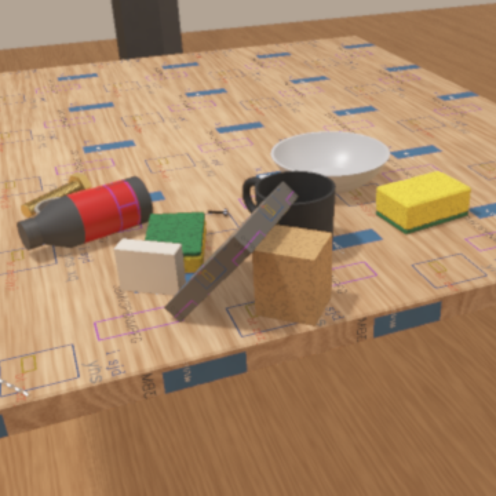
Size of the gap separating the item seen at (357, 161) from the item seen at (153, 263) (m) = 0.198
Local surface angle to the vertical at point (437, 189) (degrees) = 88
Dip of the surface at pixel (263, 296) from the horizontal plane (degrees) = 90
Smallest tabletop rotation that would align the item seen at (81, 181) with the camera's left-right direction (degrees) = 56
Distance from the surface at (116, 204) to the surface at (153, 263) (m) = 0.122
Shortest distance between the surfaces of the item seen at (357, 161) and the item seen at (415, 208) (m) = 0.030
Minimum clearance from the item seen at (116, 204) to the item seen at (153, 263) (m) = 0.075
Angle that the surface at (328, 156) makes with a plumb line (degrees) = 46
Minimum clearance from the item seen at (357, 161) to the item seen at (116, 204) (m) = 0.151
